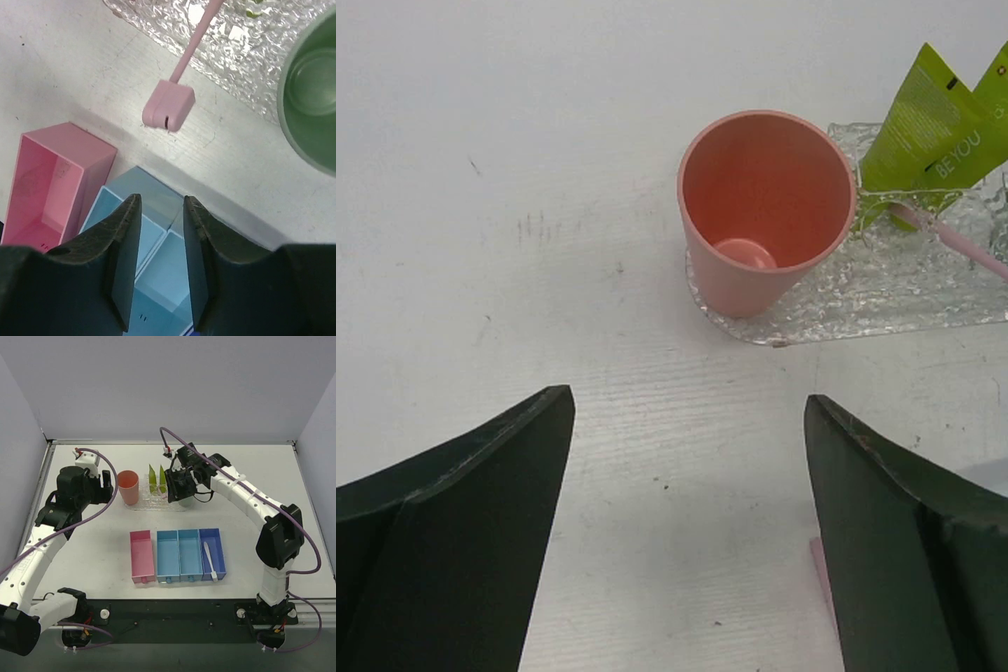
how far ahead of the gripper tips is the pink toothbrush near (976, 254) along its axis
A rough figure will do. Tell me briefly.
Looks like 0.16 metres.
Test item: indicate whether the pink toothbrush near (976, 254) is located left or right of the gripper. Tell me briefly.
I'm going with right.
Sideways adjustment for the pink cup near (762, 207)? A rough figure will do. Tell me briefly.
Roughly 0.04 metres to the right for the pink cup near (762, 207).
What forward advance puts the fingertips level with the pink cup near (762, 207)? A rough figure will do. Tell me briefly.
0.21 metres in the pointing direction.
